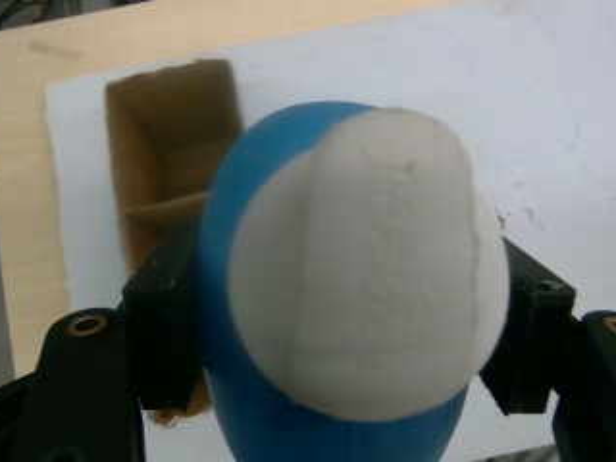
Q: Straight-line distance, pixel [599, 51] to pixel [83, 262]? Answer in m. Number only.
A: 0.640
Q: From the camera, how far is pixel [526, 24]? Answer in m. Number only.
A: 0.500
Q: Compute the depth of pixel [599, 51] in camera coordinates. Answer in m. Number only.
A: 0.499
